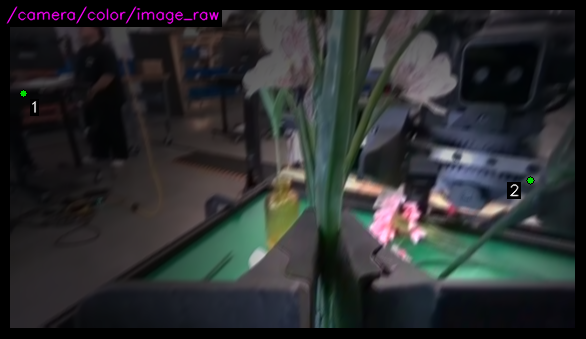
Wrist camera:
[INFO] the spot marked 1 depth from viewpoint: 2.36 metres.
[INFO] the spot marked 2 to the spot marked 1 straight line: 3.32 metres.
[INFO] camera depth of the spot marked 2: 0.17 metres.
